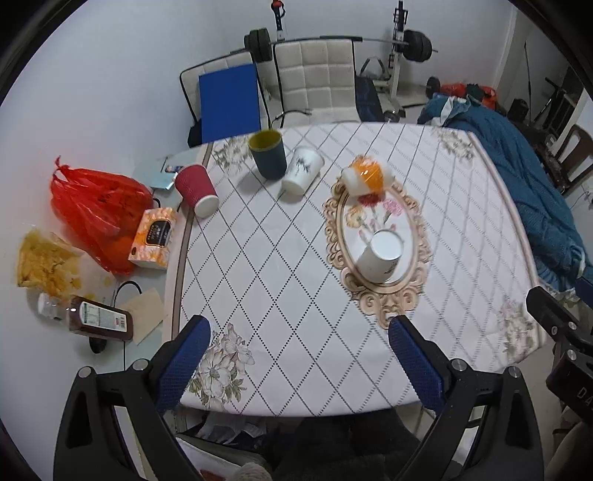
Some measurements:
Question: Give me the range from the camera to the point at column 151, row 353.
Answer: 0.38m

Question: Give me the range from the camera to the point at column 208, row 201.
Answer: 0.45m

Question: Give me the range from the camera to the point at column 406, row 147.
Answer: 0.52m

